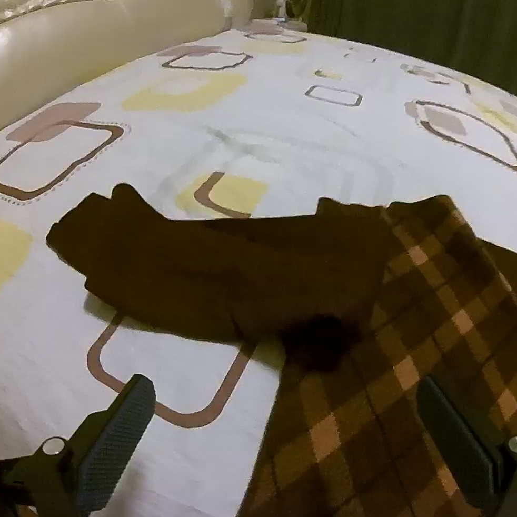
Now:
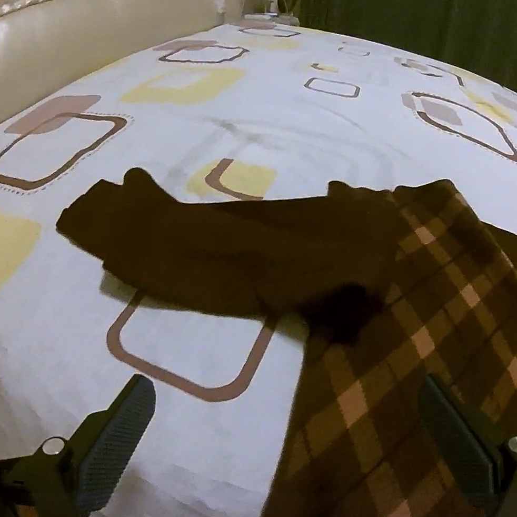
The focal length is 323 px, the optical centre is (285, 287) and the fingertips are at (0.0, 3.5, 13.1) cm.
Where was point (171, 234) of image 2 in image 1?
[156, 250]
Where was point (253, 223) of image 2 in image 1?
[240, 239]
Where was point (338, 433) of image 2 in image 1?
[307, 466]
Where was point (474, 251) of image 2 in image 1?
[471, 272]
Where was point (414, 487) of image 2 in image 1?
out of view
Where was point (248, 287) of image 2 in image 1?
[227, 312]
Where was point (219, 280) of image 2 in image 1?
[203, 300]
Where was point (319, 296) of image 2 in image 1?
[298, 323]
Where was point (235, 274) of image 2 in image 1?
[214, 297]
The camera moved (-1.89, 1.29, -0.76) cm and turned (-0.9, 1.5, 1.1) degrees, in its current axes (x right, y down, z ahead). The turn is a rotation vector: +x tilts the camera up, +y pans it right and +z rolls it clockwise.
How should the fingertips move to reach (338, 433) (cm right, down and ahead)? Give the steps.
In image 1: (307, 466)
Lens distortion: significant, but it mostly cancels in the depth
With the camera's turn undone = (307, 466) rotated by (0.9, -1.5, -1.1) degrees = (302, 459)
Disparity in x = 302 - 338 = -36 px
Pixels from centre = 302 - 285 = 17 px
Depth = (focal length × move right - pixels from centre × move ahead) / disparity = (323 × (-1.89) - 17 × (-0.76)) / (-36) = (-610.47 - (-12.92)) / (-36) = -597.55 / (-36) = 16.6 cm
Right of the camera ≈ 3.0 cm
Down from the camera ≈ 8.1 cm
Offset = (right, down, depth) - fingertips = (3.0, 8.1, 16.6) - (0.0, 3.5, 13.1) = (3.0, 4.6, 3.5) cm
Between the fingers? no
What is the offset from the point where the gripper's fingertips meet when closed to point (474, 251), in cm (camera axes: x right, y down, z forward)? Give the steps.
In image 1: (471, 272)
Lens distortion: too large to triangulate
Estimated depth ≈ 25.4 cm
Right of the camera ≈ 17.1 cm
Down from the camera ≈ -3.2 cm
Offset = (right, down, depth) - fingertips = (17.1, -3.2, 25.4) - (0.0, 3.5, 13.1) = (17.1, -6.7, 12.3) cm
Between the fingers? no
